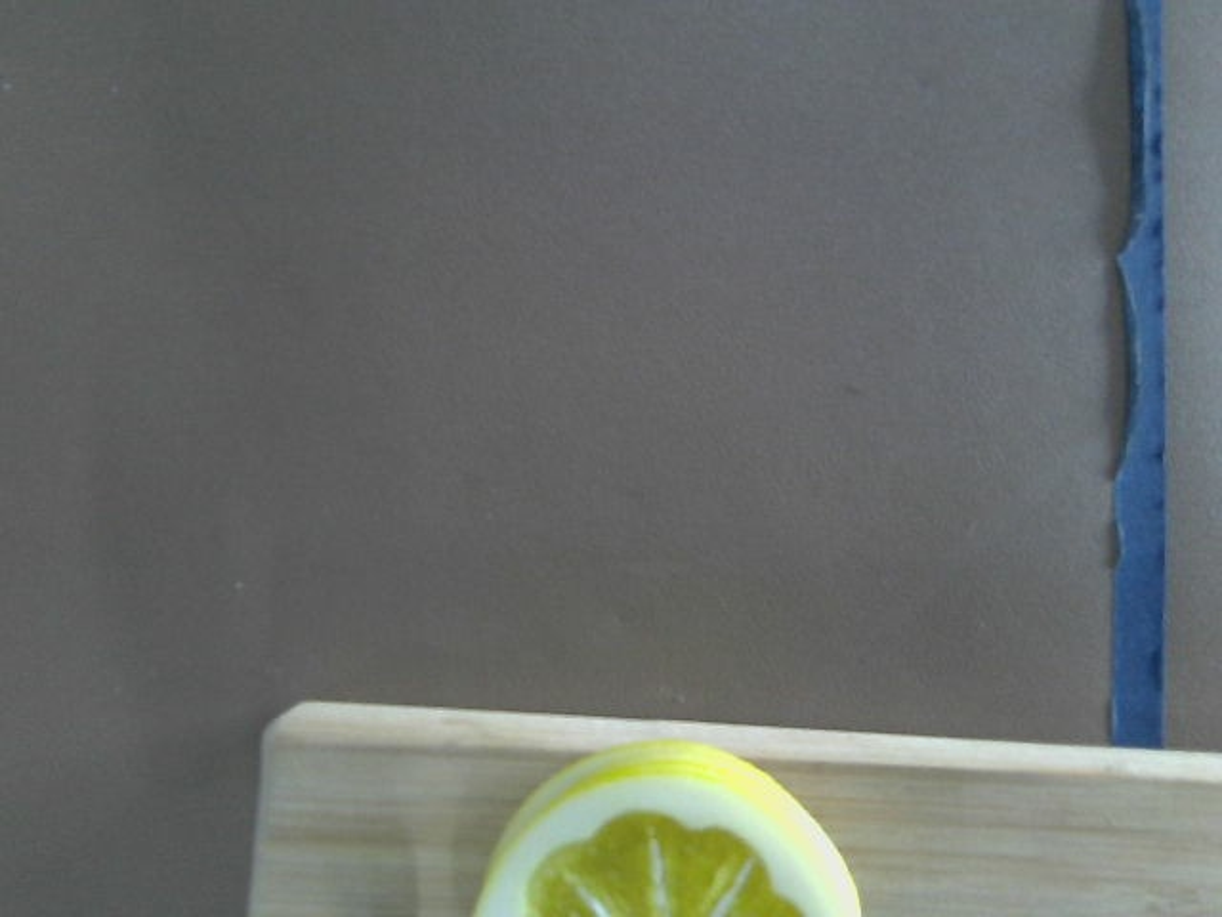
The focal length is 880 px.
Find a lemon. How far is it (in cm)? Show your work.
Position in the image: (646, 830)
Endpoints: (505, 829), (821, 829)
Apparent span = 821 - 505 = 316 px
Real span ~ 4.9 cm
Distance from the camera = focal length * real span / apparent span = 880 * 4.9 / 316 = 13.6 cm
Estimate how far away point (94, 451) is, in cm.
16.7
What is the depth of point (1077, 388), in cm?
17.1
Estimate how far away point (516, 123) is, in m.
0.172
